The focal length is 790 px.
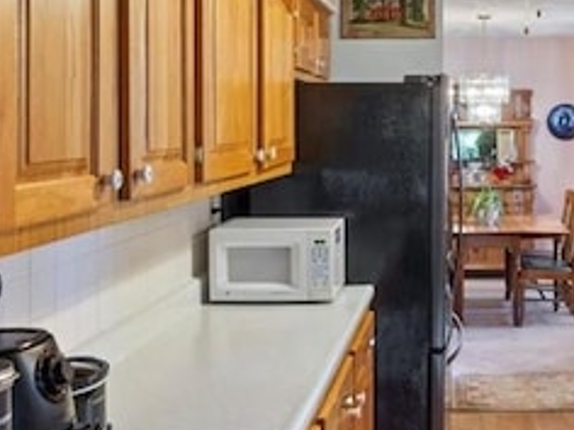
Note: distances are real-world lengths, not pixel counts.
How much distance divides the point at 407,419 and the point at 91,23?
7.61ft

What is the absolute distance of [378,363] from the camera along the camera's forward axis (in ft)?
10.8

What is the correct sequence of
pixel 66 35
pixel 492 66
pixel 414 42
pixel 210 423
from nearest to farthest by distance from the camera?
pixel 66 35 < pixel 210 423 < pixel 414 42 < pixel 492 66

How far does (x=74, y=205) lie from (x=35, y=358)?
25 centimetres

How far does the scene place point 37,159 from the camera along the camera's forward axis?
4.39ft

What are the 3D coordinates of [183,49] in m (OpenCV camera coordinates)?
(-0.24, -0.40, 1.98)

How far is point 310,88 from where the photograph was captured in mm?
3278

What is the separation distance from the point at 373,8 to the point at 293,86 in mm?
1234

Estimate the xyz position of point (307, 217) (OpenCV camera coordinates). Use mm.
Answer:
(97, 6, 3280)

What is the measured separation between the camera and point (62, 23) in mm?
1386

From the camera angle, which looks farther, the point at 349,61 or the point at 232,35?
the point at 349,61

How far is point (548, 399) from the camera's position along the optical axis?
4.37 meters

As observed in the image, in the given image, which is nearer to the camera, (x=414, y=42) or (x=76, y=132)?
(x=76, y=132)

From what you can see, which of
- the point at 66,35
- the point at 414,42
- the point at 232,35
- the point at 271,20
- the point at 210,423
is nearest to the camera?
the point at 66,35

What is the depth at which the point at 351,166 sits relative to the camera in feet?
10.7

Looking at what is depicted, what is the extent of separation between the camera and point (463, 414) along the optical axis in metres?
4.30

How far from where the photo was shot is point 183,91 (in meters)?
2.00

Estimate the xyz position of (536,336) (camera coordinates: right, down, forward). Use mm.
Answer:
(1831, 902, 5668)

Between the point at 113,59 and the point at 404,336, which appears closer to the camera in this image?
the point at 113,59

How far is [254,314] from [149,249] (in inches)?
17.3

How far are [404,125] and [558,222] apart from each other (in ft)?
13.3

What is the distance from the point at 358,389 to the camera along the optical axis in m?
2.81

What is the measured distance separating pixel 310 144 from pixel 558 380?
2.44 meters
